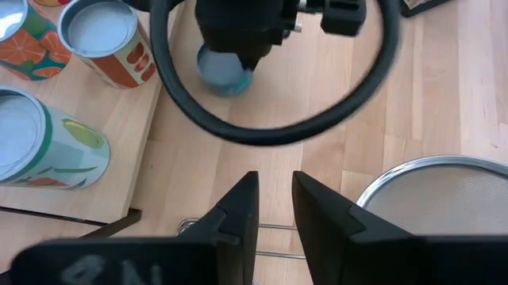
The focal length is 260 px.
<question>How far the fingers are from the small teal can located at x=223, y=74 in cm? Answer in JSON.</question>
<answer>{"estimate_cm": 20.7}</answer>
